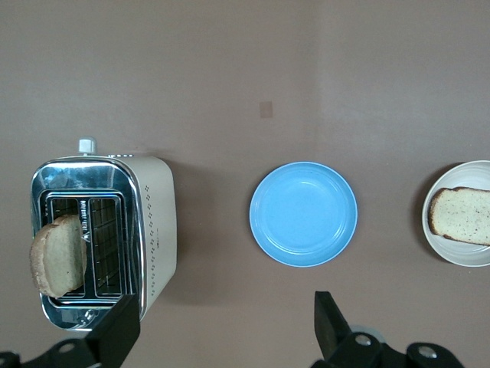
The three-part move needed to put the fingertips on the toaster at pixel <121, 195> is 16 cm left, 3 cm up and 23 cm forward.
The bread at pixel <58, 248> lies ahead of the gripper tips, along the gripper axis, by 22 cm.
Distance from the fingertips to the blue plate at pixel <303, 207>: 41 cm.
With the gripper as reference, the bread at pixel <58, 248> sits to the left.
